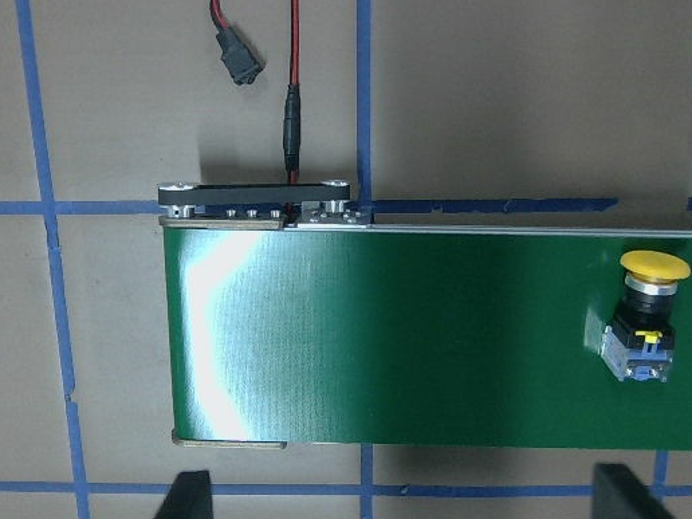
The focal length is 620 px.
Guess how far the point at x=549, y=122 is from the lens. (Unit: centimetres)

44.7 centimetres.

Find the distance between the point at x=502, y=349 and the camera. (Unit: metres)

0.410 metres.

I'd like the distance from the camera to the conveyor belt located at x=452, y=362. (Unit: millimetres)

413 millimetres.

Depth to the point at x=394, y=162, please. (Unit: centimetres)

45.7 centimetres.

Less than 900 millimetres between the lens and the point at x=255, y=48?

Yes.

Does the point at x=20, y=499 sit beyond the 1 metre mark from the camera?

No.

